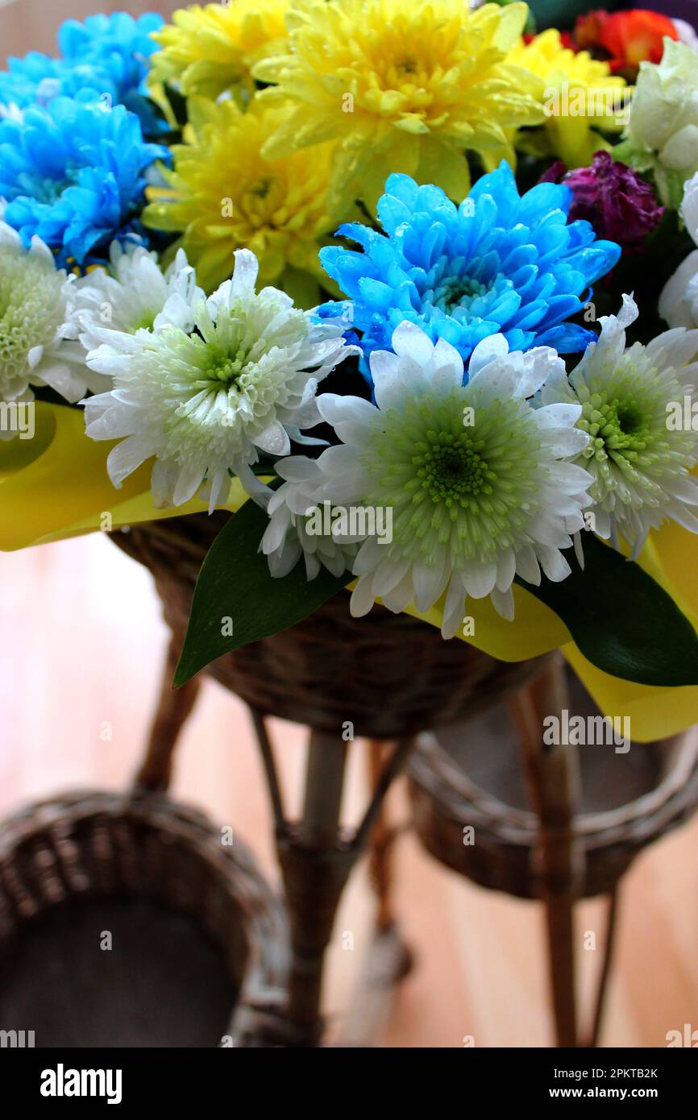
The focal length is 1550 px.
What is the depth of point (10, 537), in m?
0.500
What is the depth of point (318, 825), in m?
0.630
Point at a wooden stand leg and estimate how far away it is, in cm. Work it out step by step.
Pixel: (554, 835)
Endpoints: (551, 663), (568, 1043)
Size in pixels = √((568 − 551)² + (1043 − 663)²) = 380 px
Real size ≈ 17.8 cm
Depth = focal length × real size ÷ size in pixels = 1550 × 17.8 ÷ 380 = 72.6 cm
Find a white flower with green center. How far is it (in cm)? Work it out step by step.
Pixel: (455, 474)
Endpoints: (444, 339), (457, 628)
Size in pixels = √((457 − 444)² + (628 − 339)²) = 289 px
Real size ≈ 8.0 cm
Depth = focal length × real size ÷ size in pixels = 1550 × 8.0 ÷ 289 = 42.9 cm
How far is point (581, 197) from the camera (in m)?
0.485
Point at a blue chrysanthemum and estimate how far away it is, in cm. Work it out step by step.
Pixel: (470, 267)
Endpoints: (326, 269), (615, 262)
Size in pixels = √((615 − 326)² + (269 − 262)²) = 289 px
Real size ≈ 8.2 cm
Depth = focal length × real size ÷ size in pixels = 1550 × 8.2 ÷ 289 = 44.0 cm
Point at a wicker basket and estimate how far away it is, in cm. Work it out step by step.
Pixel: (330, 651)
Endpoints: (115, 540), (482, 708)
Size in pixels = √((482 − 115)² + (708 − 540)²) = 404 px
Real size ≈ 13.8 cm
Depth = focal length × real size ÷ size in pixels = 1550 × 13.8 ÷ 404 = 52.9 cm
